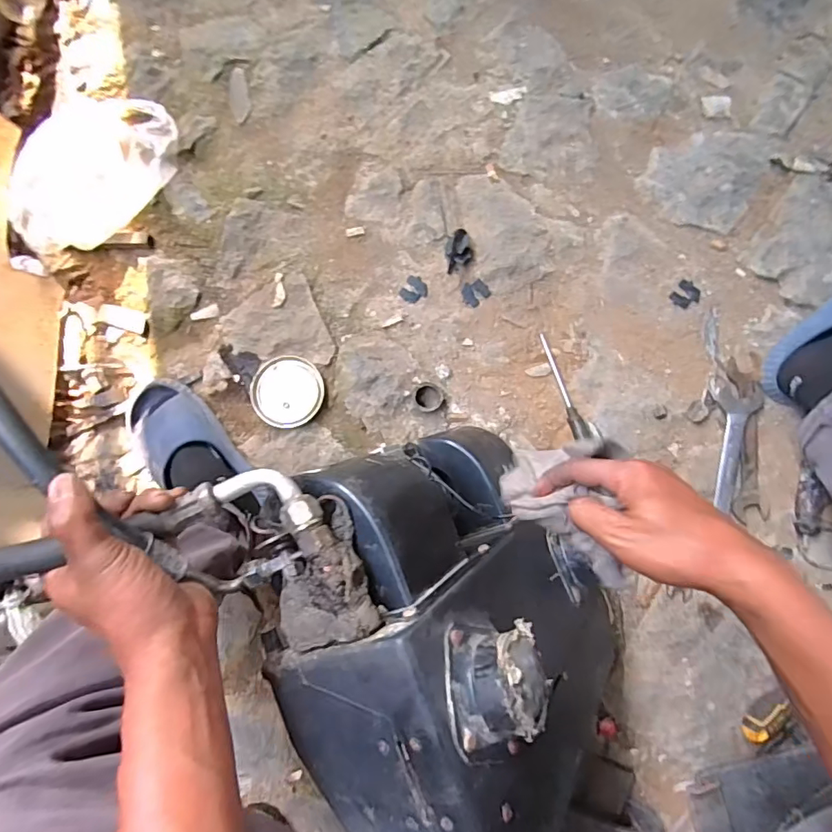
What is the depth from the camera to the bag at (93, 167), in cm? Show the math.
Edge pixels: (10, 174), (175, 174)
Actual span across the view ≈ 25.2 cm
Span in the image = 175 - 10 = 165 px
Focal length ≈ 510 px
Distance = focal length · actual span / span in the image = 510 · 25.2 / 165 = 77.9 cm
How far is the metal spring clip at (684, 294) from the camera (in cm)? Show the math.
Edge pixels: (692, 282), (674, 305)
Actual span across the view ≈ 4.3 cm
Span in the image = √((692 - 674)² + (305 - 282)²) = 29 px
Distance = focal length · actual span / span in the image = 510 · 4.3 / 29 = 75.6 cm
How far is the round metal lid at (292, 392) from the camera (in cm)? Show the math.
Edge pixels: (249, 392), (326, 392)
Actual span across the view ≈ 11.3 cm
Span in the image = 326 - 249 = 77 px
Distance = focal length · actual span / span in the image = 510 · 11.3 / 77 = 74.8 cm
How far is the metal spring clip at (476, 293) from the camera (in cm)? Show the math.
Edge pixels: (464, 302), (486, 284)
Actual span across the view ≈ 4.4 cm
Span in the image = √((486 - 464)² + (302 - 284)²) = 28 px
Distance = focal length · actual span / span in the image = 510 · 4.4 / 28 = 80.1 cm
